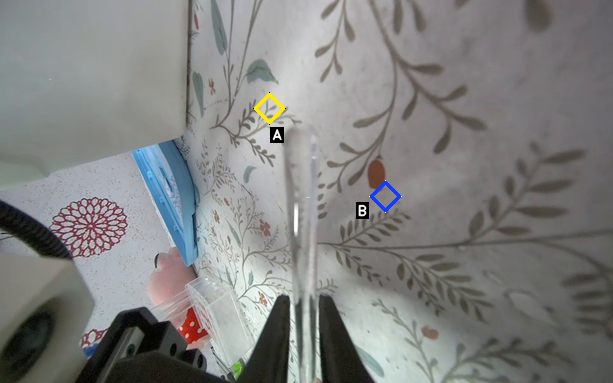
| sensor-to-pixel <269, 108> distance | 11 centimeters |
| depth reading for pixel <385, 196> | 8 centimeters |
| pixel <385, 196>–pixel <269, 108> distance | 7 centimeters |
